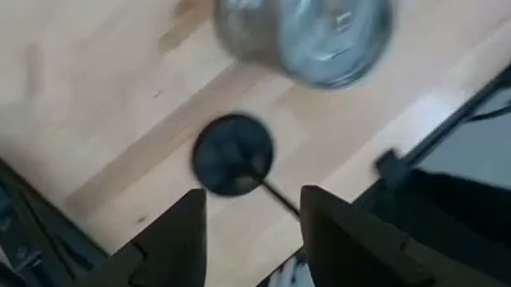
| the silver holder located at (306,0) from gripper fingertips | 5.2 in. |
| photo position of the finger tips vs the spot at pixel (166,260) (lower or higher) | Higher. |
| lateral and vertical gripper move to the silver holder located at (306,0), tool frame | Right by 1.4 in; up by 1.8 in. |
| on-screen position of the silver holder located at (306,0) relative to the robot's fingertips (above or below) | Above. |
